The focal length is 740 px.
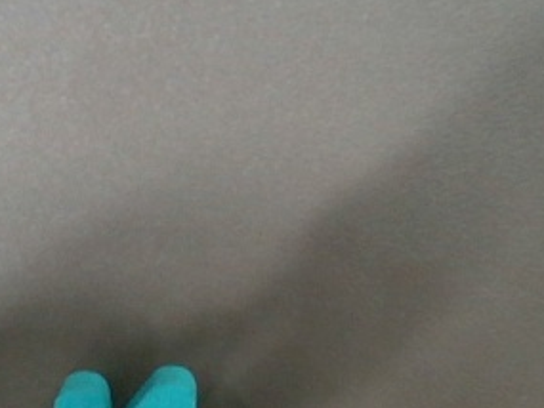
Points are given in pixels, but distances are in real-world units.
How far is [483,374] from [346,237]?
0.123 feet

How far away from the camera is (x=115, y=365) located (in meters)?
0.135

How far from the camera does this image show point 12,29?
11.9cm

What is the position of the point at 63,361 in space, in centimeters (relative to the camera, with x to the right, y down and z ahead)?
(-3.9, 2.9, 13.3)

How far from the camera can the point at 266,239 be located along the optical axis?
13.2 cm

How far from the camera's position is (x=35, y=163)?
0.124m

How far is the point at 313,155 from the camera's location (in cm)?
12.9

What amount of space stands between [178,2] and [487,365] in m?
0.086

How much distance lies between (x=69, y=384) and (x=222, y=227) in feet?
0.129

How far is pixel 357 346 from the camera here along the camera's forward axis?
0.454 feet

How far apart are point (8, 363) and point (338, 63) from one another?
3.16 inches

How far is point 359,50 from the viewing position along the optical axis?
0.126 m

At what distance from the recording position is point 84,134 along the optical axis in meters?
0.124

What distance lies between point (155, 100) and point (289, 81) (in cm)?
2.3

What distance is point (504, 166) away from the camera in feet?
0.437

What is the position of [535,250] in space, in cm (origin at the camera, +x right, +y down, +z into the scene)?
(4.6, 0.8, 13.8)

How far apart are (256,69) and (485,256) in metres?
0.053

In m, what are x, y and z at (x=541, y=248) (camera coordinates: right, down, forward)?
(0.047, 0.008, 0.138)
